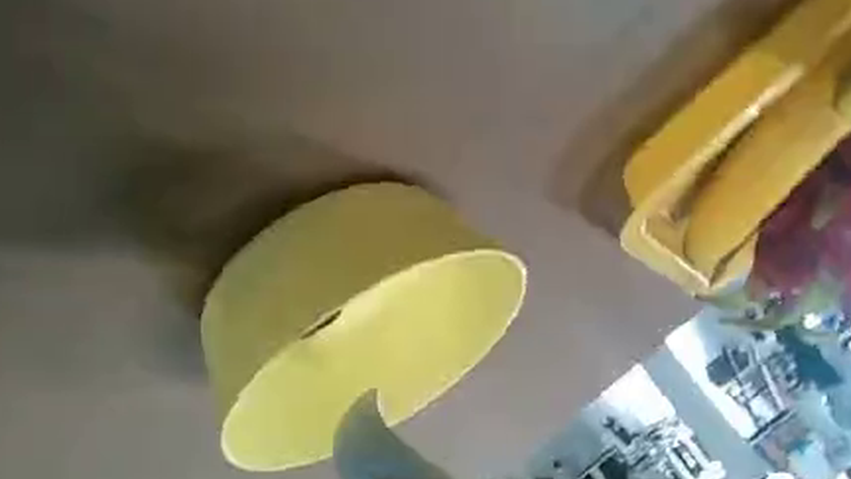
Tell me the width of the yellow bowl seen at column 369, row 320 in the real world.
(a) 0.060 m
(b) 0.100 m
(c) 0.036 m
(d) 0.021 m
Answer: b
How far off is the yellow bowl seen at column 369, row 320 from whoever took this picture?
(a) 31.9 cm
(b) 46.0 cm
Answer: a
